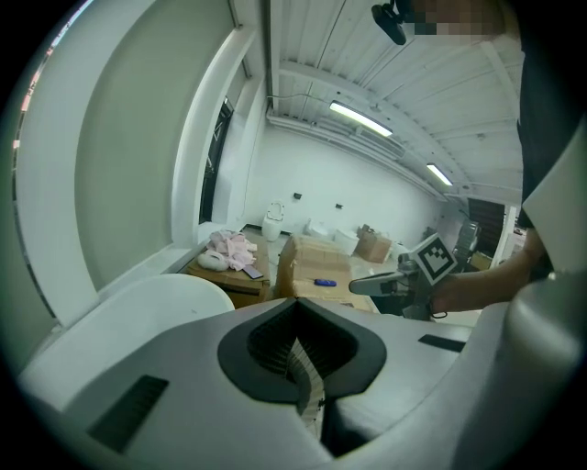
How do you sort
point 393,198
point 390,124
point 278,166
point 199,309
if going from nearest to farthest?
point 199,309 < point 390,124 < point 278,166 < point 393,198

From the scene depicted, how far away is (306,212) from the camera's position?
357.6 centimetres

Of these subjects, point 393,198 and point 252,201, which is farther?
point 393,198

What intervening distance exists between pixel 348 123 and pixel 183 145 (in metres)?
3.338

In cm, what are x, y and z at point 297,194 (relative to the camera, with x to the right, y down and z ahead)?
(6.6, -93.5, 340.7)

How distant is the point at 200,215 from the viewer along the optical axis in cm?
173.2

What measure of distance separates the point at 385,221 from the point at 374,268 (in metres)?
1.853

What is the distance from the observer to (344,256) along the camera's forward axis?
4.172ft

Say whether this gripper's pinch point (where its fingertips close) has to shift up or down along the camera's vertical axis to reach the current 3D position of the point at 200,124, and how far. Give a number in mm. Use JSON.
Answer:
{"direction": "up", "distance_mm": 886}

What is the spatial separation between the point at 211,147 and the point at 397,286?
2.201 metres

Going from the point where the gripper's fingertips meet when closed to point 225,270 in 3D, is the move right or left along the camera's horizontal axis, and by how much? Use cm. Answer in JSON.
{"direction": "left", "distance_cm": 42.7}

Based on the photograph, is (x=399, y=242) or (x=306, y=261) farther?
(x=399, y=242)

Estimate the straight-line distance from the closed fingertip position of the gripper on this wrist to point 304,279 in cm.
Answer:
99.8

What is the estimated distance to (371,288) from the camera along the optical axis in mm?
223

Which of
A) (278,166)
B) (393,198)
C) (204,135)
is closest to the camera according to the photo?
(204,135)

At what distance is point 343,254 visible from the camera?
1.276 metres

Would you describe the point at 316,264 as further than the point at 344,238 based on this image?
No

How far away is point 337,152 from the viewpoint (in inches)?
127.79

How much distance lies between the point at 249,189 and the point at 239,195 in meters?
0.743

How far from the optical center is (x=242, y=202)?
2.610 meters

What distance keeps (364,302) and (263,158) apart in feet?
11.113

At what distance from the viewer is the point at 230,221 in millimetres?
2094

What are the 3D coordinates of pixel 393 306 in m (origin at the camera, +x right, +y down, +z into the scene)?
(0.189, 0.143, 0.213)

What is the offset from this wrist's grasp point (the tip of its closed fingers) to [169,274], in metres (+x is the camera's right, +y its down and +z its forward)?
(-0.697, 0.186, 0.480)

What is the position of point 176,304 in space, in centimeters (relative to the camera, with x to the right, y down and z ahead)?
(-65.8, 40.6, 58.0)

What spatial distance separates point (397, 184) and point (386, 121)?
2.312 m

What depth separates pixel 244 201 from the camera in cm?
272.2
